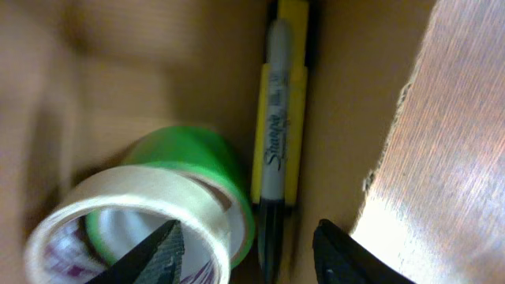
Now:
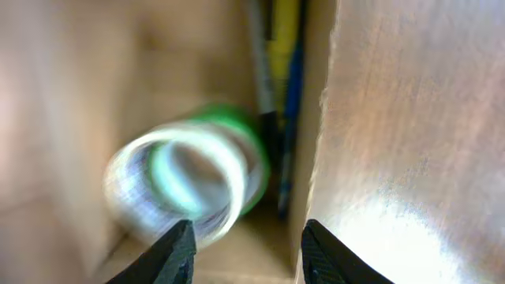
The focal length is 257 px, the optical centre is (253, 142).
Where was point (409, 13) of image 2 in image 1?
[447, 17]
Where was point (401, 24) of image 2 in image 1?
[435, 31]
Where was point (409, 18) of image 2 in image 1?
[447, 23]
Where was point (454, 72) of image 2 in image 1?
[486, 90]
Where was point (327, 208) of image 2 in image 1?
hidden
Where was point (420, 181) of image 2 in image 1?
[432, 208]
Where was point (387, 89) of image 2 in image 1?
[409, 109]
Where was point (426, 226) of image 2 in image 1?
[432, 252]
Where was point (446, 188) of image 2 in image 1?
[457, 214]
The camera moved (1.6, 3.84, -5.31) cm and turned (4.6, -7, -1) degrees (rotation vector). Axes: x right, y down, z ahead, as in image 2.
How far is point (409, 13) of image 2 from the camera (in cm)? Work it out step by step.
Match in image 1: (447, 17)
Lens distortion: small
Without the rotation = (447, 17) rotated by (-4.6, 7, 1) degrees = (495, 34)
Shift in x = 495 - 409 = 86 px
Pixels from centre = 495 - 253 = 242 px
Depth = (focal length · move right - pixels from centre · move ahead) / shift = (257 · 1.6 - 242 · (-5.31)) / 86 = (411.2 - (-1285.02)) / 86 = 1696.22 / 86 = 19.7 cm
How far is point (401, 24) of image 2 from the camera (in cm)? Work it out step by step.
Match in image 1: (435, 31)
Lens distortion: small
Without the rotation = (435, 31) rotated by (-4.6, 7, 1) degrees = (482, 49)
Shift in x = 482 - 401 = 81 px
Pixels from centre = 482 - 253 = 229 px
Depth = (focal length · move right - pixels from centre · move ahead) / shift = (257 · 1.6 - 229 · (-5.31)) / 81 = (411.2 - (-1215.99)) / 81 = 1627.19 / 81 = 20.1 cm
